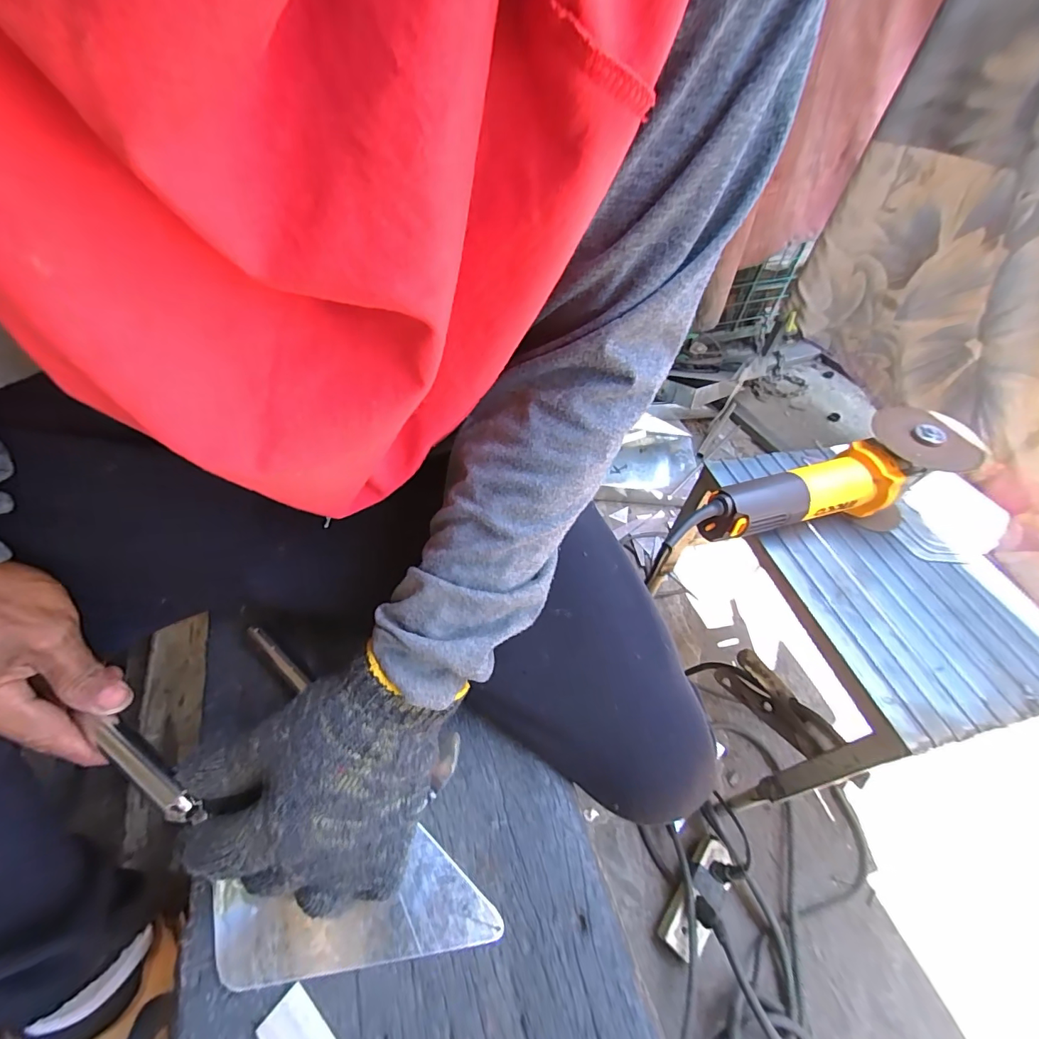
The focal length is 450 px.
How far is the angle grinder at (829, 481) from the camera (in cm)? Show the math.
Edges: (709, 539), (961, 425)
Real span ≈ 29.1 cm
Apparent span = √((961 − 709)² + (539 − 425)²) = 277 px
Depth = focal length × real span / apparent span = 450 × 29.1 / 277 = 47.3 cm
